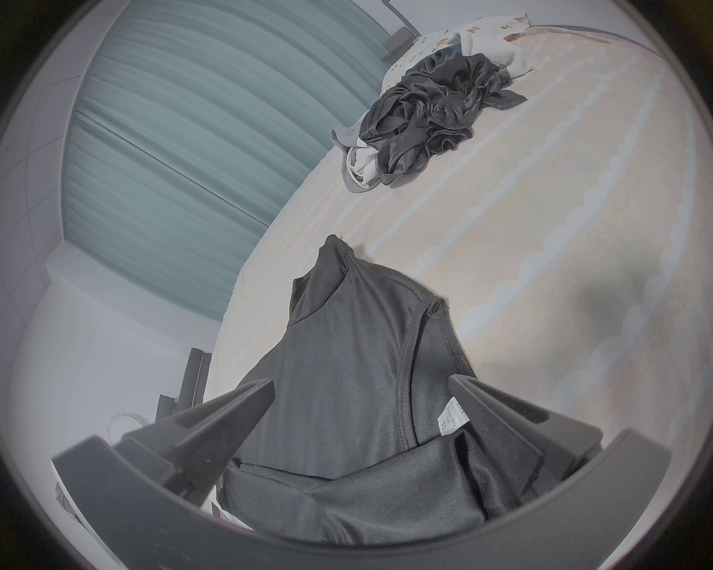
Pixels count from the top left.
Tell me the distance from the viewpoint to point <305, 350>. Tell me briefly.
The depth is 25.5 centimetres.
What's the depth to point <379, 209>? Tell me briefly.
28.2 centimetres from the camera.
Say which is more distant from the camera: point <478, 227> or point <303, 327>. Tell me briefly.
Farther: point <303, 327>
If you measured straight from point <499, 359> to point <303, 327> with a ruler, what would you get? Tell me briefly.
approx 24.5 centimetres
